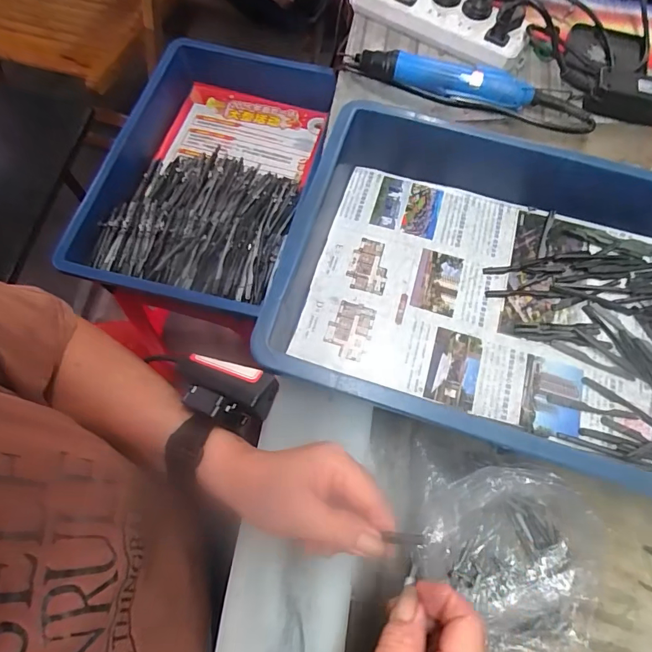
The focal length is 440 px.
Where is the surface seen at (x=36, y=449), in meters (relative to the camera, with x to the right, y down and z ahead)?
(-0.157, 0.067, 0.239)

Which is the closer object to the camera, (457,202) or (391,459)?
(391,459)

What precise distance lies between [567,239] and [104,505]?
0.473 metres

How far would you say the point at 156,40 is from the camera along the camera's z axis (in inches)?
41.84

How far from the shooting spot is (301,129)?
0.728 m

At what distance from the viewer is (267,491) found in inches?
10.73

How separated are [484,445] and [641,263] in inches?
10.06

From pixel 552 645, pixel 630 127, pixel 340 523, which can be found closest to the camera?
pixel 340 523

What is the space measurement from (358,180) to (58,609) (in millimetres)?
437

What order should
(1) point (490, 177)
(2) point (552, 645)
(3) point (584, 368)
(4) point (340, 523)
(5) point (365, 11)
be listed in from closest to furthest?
(4) point (340, 523), (2) point (552, 645), (3) point (584, 368), (1) point (490, 177), (5) point (365, 11)

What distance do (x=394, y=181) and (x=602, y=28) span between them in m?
0.378

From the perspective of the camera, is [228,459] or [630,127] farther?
[630,127]

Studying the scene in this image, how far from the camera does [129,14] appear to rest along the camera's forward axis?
107.5 cm

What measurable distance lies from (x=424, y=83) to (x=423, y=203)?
0.165 metres

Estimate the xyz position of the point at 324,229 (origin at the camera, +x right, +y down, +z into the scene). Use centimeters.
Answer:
(-0.2, -9.9, 45.3)

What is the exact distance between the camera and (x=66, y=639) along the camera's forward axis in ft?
0.712

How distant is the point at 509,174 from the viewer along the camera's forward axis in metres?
0.447

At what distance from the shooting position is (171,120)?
2.391 feet

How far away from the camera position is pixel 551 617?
0.320 metres

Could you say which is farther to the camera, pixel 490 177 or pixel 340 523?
pixel 490 177

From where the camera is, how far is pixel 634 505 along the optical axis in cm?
36.8

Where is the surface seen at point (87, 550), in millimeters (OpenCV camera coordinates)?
(-133, 126, 245)

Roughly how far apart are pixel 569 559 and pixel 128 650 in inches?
12.05
